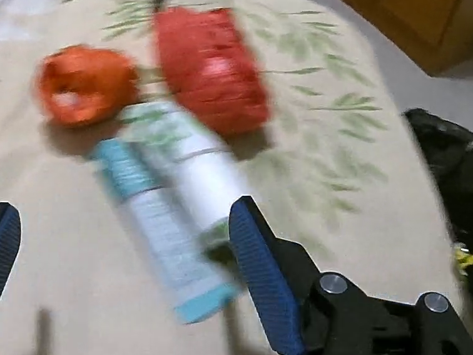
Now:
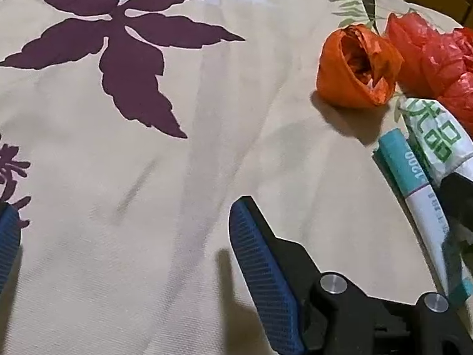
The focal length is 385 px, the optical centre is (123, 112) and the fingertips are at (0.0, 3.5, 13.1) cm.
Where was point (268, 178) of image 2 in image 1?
out of view
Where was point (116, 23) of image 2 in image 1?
out of view
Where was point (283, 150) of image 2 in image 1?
out of view
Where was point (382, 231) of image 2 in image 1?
[77, 245]
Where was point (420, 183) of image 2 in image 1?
[139, 189]
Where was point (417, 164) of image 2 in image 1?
[139, 170]
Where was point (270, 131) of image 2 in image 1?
out of view
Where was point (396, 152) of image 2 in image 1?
[113, 162]
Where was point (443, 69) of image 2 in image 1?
[181, 64]
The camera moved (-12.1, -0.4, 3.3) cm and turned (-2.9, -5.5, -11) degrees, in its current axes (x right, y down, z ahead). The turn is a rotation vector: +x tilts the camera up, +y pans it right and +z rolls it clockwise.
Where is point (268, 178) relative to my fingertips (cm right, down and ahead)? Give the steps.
Same point in image 1: out of view, so can't triangulate
Depth by eye ≈ 14.9 cm
Right of the camera ≈ 6.0 cm
Down from the camera ≈ 2.7 cm
From the fingertips = (right, down, depth) - fingertips = (6.0, 2.7, 14.9) - (0.0, 3.5, 13.1) = (6.0, -0.8, 1.8) cm
Is that point where the fingertips would close? no
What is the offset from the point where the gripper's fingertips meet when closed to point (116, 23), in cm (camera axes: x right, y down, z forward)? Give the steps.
Same point in image 1: out of view, so can't triangulate
Depth by eye ≈ 21.3 cm
Right of the camera = (x - centre x) · depth / focal length = (116 - 123) · 21.3 / 385 = -0.4 cm
Down from the camera = (y - centre y) · depth / focal length = (23 - 112) · 21.3 / 385 = -4.9 cm
From the fingertips = (right, down, depth) - fingertips = (-0.4, -4.9, 21.3) - (0.0, 3.5, 13.1) = (-0.4, -8.4, 8.2) cm
Is that point where the fingertips would close? no
